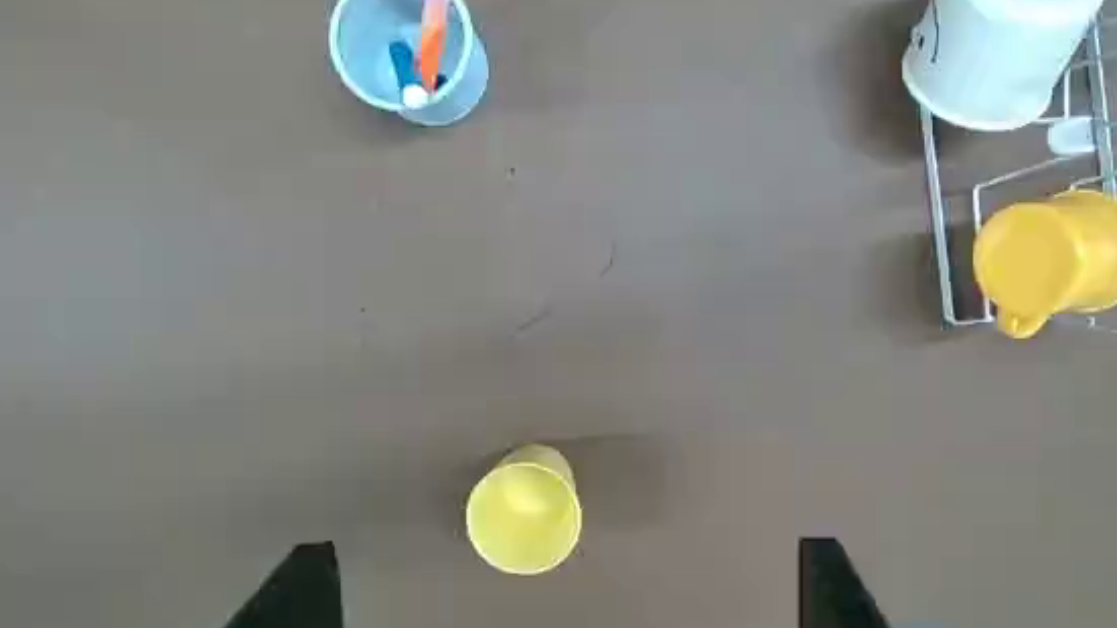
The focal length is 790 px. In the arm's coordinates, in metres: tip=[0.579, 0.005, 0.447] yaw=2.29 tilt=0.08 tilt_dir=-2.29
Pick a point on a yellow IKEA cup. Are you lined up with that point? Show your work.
Yellow IKEA cup: at (1069, 254)
Spot straight below the gripper: (615, 318)
Error right in the picture ≈ 0.250 m
Error up in the picture ≈ 0.051 m
Picture right, in the arm's axes = (cos(yaw), sin(yaw)) = (cos(2.29), sin(2.29)) = (-0.659, 0.752)
Picture up, in the arm's axes = (-sin(yaw), cos(yaw)) = (-0.752, -0.659)
Move = error right · picture right + error up · picture up = 0.250 · (-0.659, 0.752) + 0.051 · (-0.752, -0.659) = (-0.203, 0.154) m
Target = tip + move = (0.579, 0.005) + (-0.203, 0.154) = (0.376, 0.159) m
Distance to move = √((-0.203)² + 0.154²) = 0.255 m
Lined up (within 0.02 m)? 0.255 ≥ 0.02, so no
